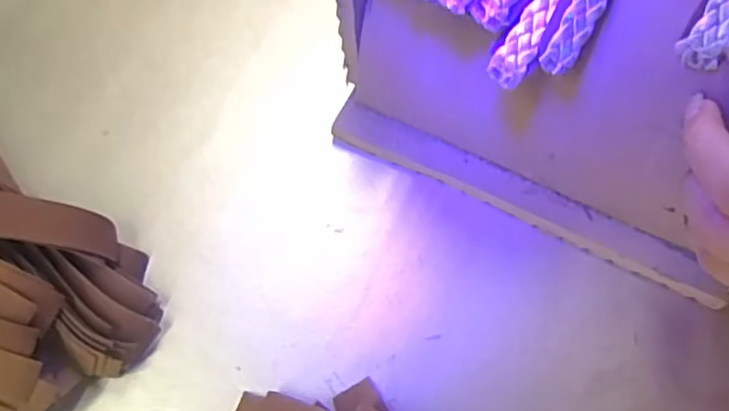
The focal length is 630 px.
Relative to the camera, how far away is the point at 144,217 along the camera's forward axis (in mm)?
314

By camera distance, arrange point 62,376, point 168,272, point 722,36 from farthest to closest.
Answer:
point 168,272 > point 62,376 > point 722,36

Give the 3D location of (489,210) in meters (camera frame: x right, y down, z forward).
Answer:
(0.063, 0.003, 0.310)

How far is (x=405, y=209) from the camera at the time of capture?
0.313 m

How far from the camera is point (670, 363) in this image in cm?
28.4

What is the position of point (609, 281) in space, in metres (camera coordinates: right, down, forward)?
(0.119, 0.037, 0.297)

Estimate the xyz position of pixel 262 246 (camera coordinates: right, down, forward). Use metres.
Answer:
(-0.049, 0.020, 0.307)

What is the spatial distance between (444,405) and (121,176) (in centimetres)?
19.4

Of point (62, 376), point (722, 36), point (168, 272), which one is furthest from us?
point (168, 272)

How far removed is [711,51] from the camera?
220 mm

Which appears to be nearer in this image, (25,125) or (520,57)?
(520,57)

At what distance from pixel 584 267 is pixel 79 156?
25.7 cm

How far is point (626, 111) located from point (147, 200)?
8.85 inches

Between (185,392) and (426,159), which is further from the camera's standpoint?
(426,159)

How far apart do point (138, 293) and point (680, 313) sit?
0.829 feet

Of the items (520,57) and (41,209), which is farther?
(41,209)

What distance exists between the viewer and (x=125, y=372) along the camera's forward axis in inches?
11.17

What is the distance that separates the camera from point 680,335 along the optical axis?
288mm

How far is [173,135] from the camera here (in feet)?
1.068

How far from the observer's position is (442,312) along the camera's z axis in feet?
0.961

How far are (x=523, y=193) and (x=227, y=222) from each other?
146mm

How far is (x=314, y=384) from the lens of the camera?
283mm

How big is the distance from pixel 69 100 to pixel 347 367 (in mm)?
199
